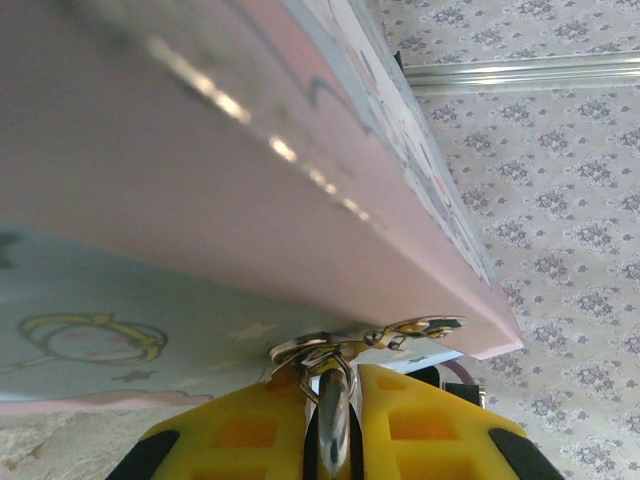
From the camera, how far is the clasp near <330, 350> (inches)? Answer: approx. 3.0 inches
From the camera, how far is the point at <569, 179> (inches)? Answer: approx. 27.0 inches
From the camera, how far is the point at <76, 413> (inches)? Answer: approx. 5.7 inches
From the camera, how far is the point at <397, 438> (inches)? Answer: approx. 2.6 inches
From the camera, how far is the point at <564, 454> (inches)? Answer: approx. 23.5 inches
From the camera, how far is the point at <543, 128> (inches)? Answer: approx. 28.3 inches
